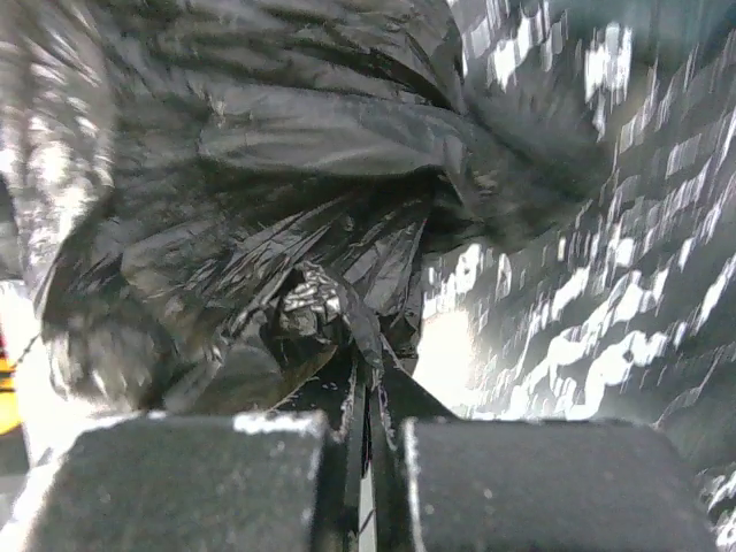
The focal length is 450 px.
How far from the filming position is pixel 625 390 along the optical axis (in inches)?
15.35

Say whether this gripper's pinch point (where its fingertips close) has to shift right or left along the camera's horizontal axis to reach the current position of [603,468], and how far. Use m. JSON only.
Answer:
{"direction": "right", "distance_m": 0.018}

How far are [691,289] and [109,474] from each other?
45.4 cm

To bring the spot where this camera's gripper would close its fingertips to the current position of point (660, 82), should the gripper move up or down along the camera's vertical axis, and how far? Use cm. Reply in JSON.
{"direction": "up", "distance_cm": 20.9}

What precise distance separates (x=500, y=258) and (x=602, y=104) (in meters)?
0.184

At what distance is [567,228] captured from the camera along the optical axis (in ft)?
1.453

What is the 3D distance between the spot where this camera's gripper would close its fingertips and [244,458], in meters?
0.114

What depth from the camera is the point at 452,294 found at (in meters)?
0.492

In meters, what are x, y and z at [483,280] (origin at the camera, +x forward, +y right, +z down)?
(0.477, 0.117, -0.001)

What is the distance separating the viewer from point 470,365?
1.527 feet

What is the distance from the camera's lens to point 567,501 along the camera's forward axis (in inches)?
1.21

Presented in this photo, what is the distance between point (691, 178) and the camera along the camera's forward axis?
1.298 ft

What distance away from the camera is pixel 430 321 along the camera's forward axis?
19.63 inches

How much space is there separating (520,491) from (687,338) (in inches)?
16.85

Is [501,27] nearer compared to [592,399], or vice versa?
[592,399]

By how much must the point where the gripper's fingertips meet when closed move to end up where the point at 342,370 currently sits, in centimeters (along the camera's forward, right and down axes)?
(-4.4, -0.5, 0.2)

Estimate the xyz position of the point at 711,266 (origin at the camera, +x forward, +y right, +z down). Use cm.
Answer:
(37.6, 28.6, -1.2)

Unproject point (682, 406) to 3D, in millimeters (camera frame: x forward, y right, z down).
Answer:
(366, 255, 103)

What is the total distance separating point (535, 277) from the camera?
44.9cm

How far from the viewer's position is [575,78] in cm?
46.9

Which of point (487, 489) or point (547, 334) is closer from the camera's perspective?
point (487, 489)

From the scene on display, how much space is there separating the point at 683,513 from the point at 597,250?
44.1cm

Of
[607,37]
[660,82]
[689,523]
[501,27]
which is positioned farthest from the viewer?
[501,27]

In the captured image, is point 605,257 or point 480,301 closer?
point 605,257

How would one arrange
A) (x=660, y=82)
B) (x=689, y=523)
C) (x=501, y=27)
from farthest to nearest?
(x=501, y=27) → (x=660, y=82) → (x=689, y=523)

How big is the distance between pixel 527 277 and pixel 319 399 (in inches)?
15.87

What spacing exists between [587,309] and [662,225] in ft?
0.325
